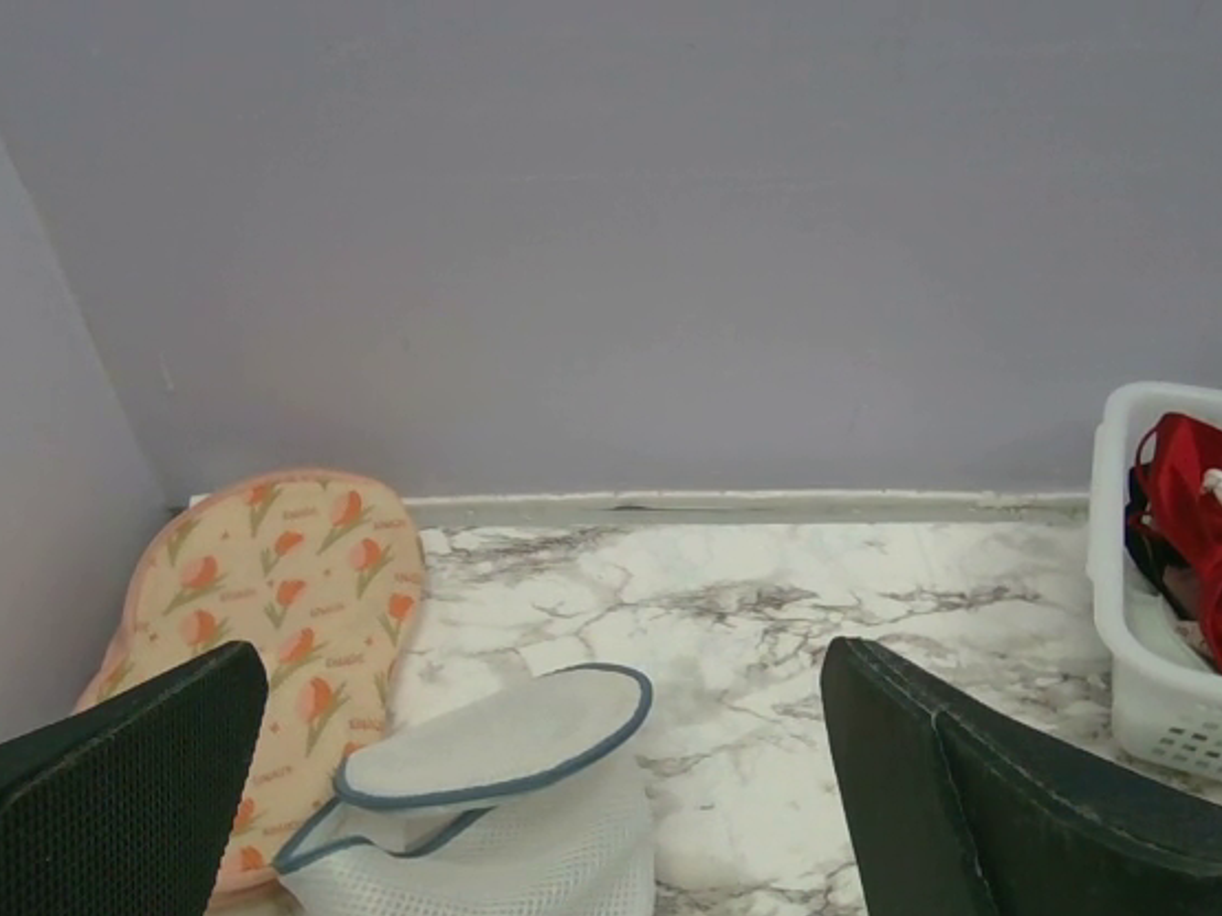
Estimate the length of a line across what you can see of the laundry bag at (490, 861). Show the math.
Actual size ≈ 16.8 cm
Endpoints: (276, 864), (652, 859)
Apparent size = sqrt((652 - 276)^2 + (864 - 859)^2) = 376 px
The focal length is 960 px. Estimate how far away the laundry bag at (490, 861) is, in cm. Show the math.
Distance = focal length * actual size / apparent size = 960 * 16.8 / 376 = 42.9 cm
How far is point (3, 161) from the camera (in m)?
0.554
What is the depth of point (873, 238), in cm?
57.4
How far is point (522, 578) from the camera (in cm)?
64.8
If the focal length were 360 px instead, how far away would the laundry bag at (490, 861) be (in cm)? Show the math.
Distance = focal length * actual size / apparent size = 360 * 16.8 / 376 = 16.1 cm
